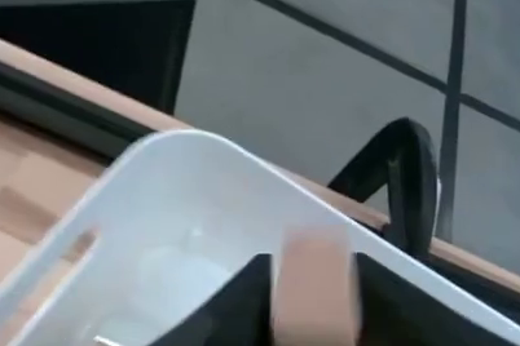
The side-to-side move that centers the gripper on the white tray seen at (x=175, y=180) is 0.044 meters to the left.
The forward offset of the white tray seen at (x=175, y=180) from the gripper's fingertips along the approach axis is 0.044 meters.
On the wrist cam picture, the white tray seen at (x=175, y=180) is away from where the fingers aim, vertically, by 0.011 meters up.
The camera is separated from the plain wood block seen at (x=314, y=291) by 0.084 meters.
